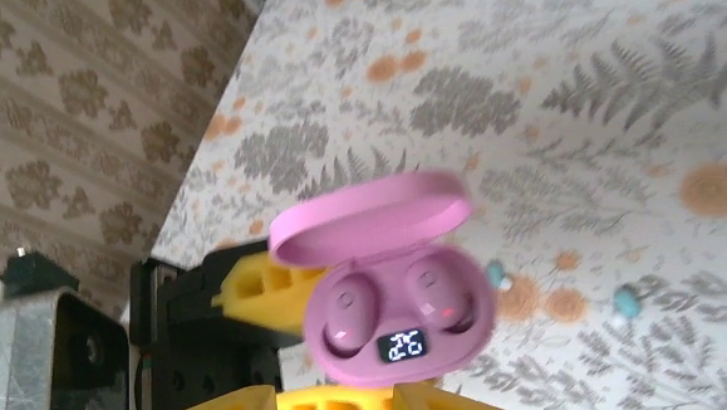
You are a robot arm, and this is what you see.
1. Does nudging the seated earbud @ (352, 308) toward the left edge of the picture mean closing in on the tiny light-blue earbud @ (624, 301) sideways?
no
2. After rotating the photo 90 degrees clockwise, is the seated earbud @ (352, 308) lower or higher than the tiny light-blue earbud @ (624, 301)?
higher
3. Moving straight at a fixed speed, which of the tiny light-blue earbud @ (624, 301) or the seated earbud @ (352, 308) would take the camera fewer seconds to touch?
the seated earbud
